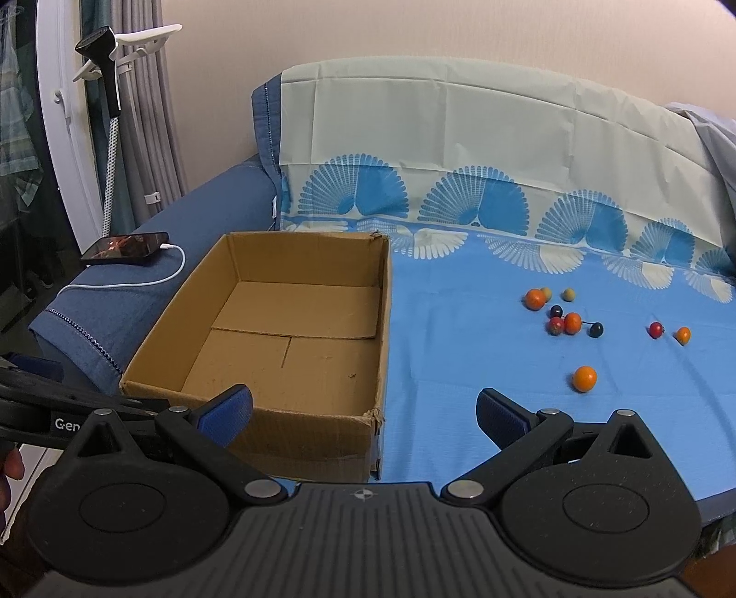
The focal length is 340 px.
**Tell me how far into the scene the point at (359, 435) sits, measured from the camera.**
Its depth is about 11.6 in.

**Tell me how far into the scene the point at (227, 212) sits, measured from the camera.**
Its depth is about 24.9 in.

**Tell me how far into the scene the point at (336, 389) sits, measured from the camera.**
Its depth is about 17.1 in.

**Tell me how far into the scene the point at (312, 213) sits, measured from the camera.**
Its depth is about 33.2 in.

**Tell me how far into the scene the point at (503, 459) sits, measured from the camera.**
Its depth is about 2.6 in.

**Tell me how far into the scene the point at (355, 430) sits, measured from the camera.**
Its depth is about 11.5 in.

